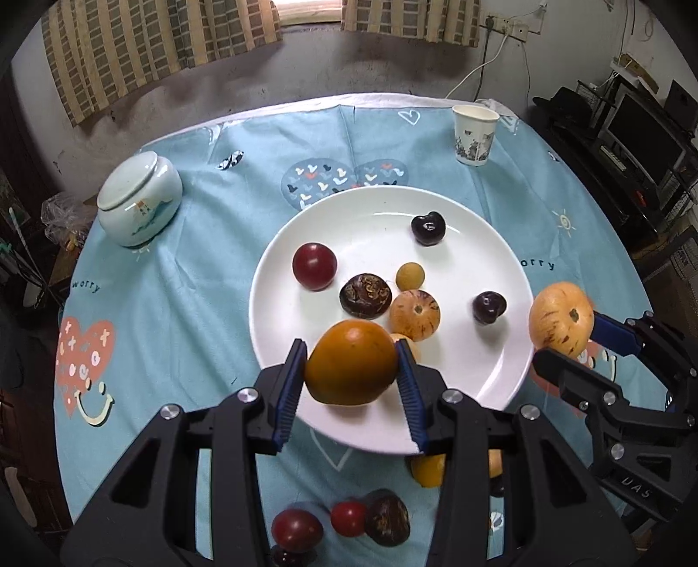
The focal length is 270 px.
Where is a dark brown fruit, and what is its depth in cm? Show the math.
Location: (364, 296)
Edge pixels: (346, 312), (384, 281)
Size in the image = sqrt((384 - 346)^2 + (312 - 281)^2) = 49 px
Real size: about 4.1 cm
Distance from the camera = focal length * real size / size in the image = 270 * 4.1 / 49 = 22.6 cm
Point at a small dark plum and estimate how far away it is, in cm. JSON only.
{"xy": [430, 227], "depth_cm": 25.3}
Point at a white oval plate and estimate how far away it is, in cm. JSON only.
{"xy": [364, 223], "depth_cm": 27.8}
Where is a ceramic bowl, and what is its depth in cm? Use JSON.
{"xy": [139, 197], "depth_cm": 24.0}
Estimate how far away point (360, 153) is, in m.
0.358
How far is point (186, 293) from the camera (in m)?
0.243
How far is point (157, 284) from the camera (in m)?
0.252
